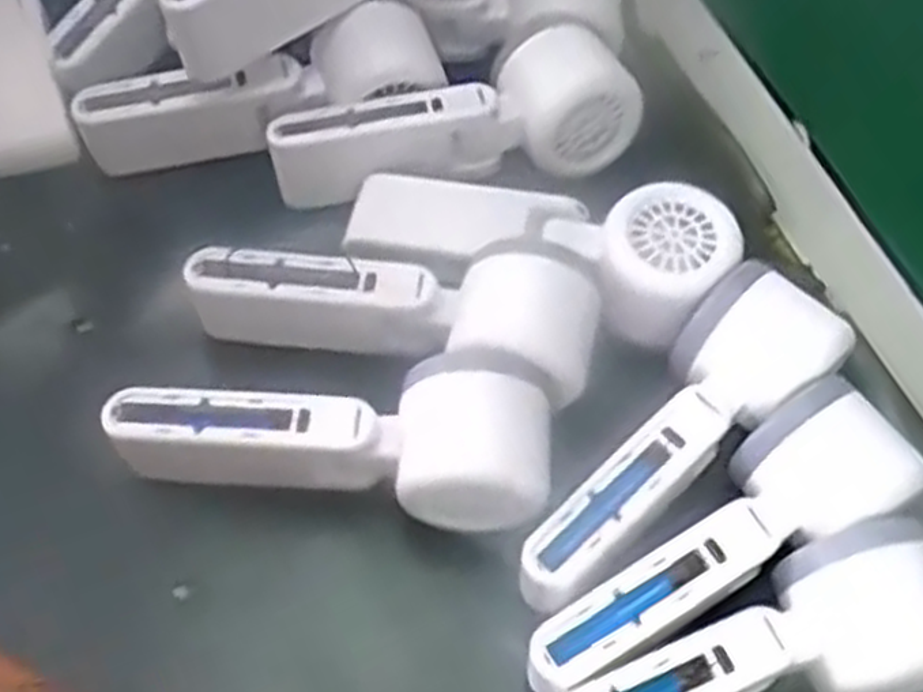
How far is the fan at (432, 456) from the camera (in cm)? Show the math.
Endpoints: (115, 451), (550, 451)
Physical size: about 16.8 cm
Size in pixels = 550 - 115 = 435 px
Focal length: about 1040 px
Distance = focal length * physical size / size in pixels = 1040 * 16.8 / 435 = 40.2 cm
